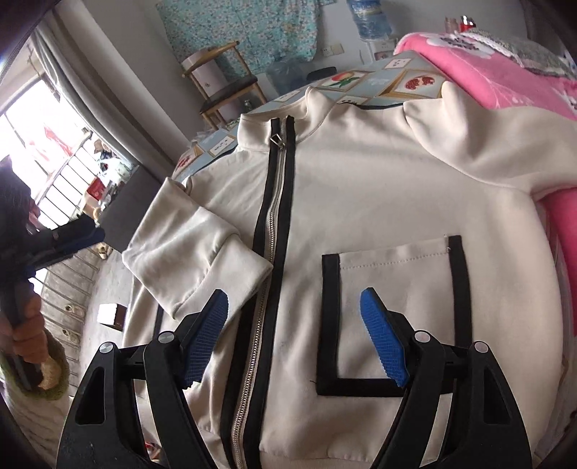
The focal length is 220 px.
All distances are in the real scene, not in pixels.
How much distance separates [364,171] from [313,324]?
0.169 m

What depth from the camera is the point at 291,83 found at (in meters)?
1.442

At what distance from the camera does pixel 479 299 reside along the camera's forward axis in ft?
0.394

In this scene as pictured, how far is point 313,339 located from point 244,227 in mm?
157

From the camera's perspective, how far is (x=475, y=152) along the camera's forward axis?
0.172 m

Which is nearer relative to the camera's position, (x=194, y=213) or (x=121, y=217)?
(x=194, y=213)

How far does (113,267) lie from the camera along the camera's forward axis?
1532 millimetres

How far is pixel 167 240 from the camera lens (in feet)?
0.983

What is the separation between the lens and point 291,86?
57.23 inches

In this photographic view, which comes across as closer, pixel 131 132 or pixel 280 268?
pixel 280 268

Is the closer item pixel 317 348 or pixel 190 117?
pixel 317 348

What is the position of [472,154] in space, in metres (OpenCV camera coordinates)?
(0.197, -0.093, 0.174)

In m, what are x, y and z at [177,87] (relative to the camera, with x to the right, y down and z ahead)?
(-0.962, -1.254, 1.347)

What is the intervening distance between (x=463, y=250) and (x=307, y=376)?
0.160 meters

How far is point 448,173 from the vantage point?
0.184m

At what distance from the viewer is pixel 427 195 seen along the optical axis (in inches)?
7.21

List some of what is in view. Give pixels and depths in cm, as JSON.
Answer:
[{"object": "black-trimmed pocket", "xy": [414, 288], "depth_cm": 15.2}]

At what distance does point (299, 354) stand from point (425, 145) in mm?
258
